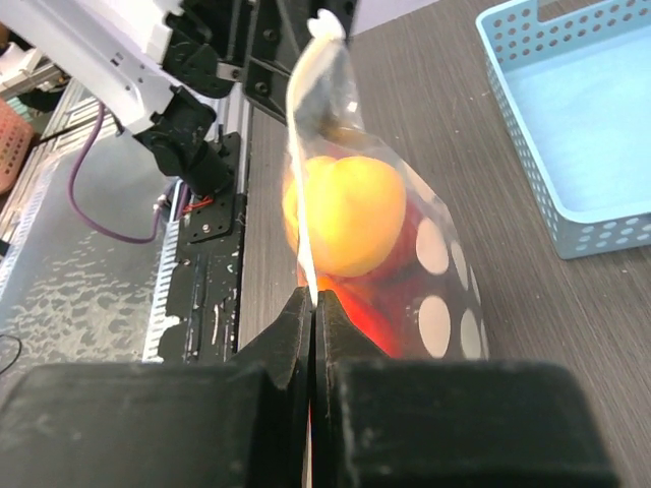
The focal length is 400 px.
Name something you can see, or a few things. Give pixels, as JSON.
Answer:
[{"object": "white zip strip", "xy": [308, 266]}, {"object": "yellow-orange fruit", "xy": [346, 214]}]

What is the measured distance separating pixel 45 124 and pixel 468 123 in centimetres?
102.7

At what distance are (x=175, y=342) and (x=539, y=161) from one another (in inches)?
16.59

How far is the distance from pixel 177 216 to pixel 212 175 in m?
0.096

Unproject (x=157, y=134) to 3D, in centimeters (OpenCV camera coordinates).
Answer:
(-19.0, -13.3, 46.5)

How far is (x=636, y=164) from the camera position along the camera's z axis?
0.372m

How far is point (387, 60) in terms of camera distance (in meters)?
0.598

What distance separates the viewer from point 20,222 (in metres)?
0.773

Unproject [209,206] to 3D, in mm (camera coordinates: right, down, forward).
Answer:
(-157, -59, 564)

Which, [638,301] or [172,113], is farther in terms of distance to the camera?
[172,113]

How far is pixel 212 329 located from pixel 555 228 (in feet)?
1.205

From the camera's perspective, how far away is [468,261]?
387mm

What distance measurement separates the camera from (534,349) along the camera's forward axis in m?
0.328

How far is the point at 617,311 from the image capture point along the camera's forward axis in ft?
1.047

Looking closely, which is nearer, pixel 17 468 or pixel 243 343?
pixel 17 468

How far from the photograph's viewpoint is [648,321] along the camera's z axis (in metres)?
0.308

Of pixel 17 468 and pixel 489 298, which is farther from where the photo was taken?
pixel 489 298

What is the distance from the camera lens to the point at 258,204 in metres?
0.544
